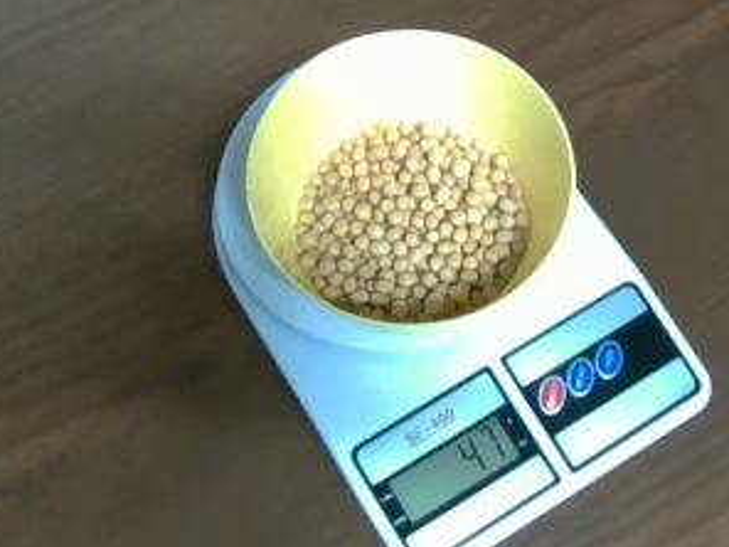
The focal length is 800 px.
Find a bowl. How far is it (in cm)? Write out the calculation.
Location: (402, 65)
Edges: (265, 107), (550, 249)
Size in pixels = sqrt((550 - 265)^2 + (249 - 107)^2) = 318 px
Actual size: about 11.9 cm
Depth = focal length * actual size / size in pixels = 800 * 11.9 / 318 = 29.9 cm
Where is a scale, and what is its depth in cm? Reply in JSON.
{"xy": [331, 402], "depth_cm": 32.7}
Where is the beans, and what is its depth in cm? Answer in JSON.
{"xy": [414, 225], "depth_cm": 31.7}
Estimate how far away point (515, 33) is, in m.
0.403
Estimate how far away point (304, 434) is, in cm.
34.6
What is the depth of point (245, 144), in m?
0.340
